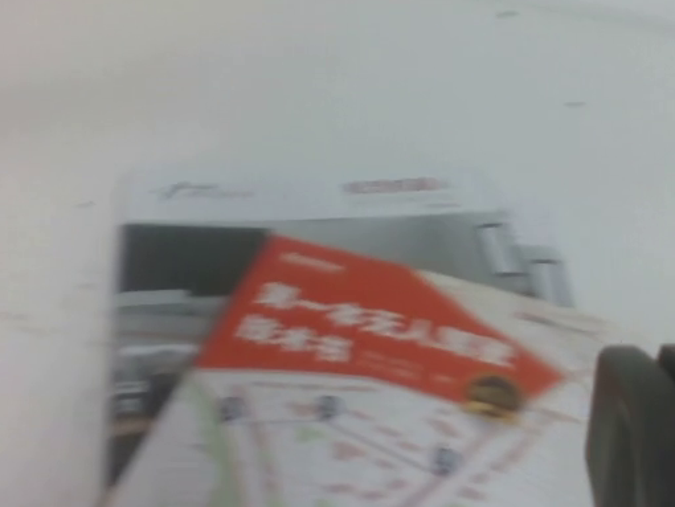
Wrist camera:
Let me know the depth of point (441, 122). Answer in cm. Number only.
55.1
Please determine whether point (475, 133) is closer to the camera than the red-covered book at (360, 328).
no
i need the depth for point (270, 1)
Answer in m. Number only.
0.675
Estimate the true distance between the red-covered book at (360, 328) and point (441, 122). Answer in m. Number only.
0.231
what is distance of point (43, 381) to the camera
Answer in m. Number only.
0.354
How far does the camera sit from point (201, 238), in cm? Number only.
42.9
